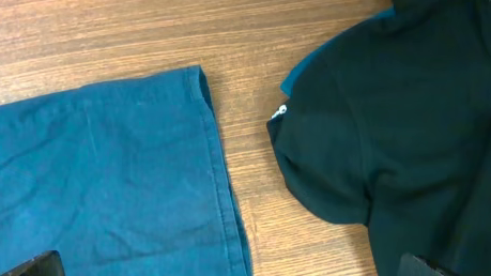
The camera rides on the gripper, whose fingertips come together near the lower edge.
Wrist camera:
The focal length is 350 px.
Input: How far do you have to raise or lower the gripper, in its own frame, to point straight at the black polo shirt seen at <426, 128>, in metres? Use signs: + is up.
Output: -0.045
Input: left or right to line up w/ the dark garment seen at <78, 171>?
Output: left
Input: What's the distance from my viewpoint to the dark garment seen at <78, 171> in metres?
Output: 0.314
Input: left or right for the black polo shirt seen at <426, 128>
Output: right
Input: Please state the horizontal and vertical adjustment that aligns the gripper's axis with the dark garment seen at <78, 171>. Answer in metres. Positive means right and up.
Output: [-0.147, -0.084]
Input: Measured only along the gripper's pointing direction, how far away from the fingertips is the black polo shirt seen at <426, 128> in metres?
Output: 0.211
